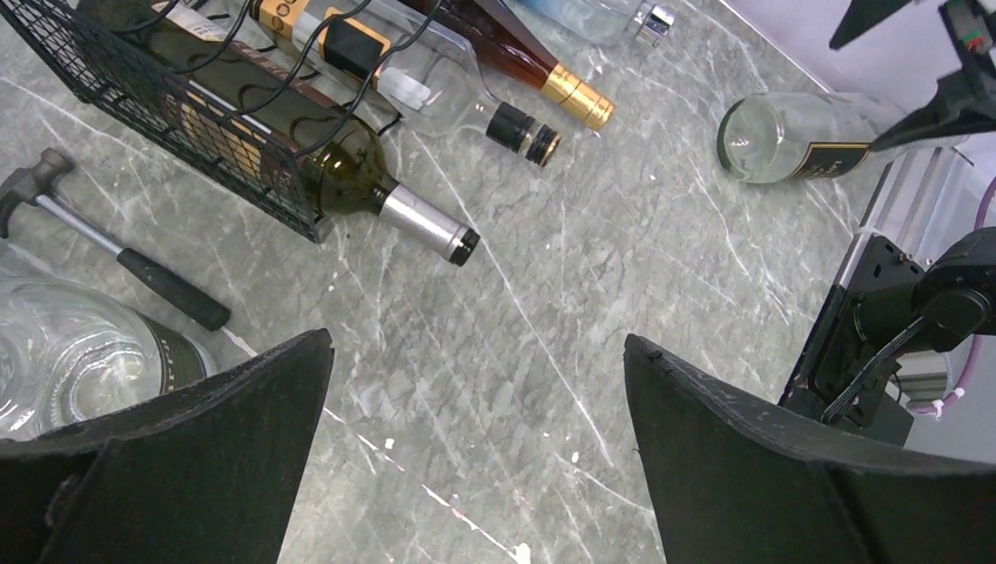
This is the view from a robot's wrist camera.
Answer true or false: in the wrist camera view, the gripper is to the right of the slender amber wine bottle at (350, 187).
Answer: true
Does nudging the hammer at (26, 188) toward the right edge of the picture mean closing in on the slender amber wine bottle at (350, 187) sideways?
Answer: yes
